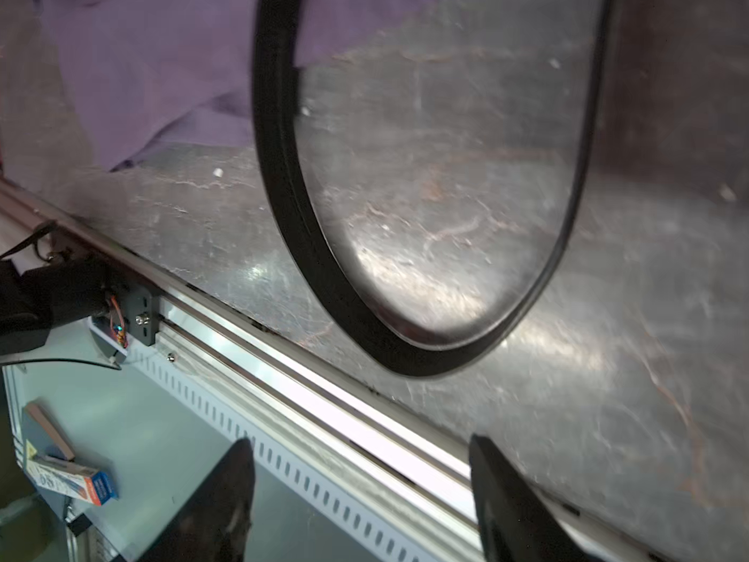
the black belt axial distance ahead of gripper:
13.5 centimeters
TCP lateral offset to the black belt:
Right 3.7 centimeters
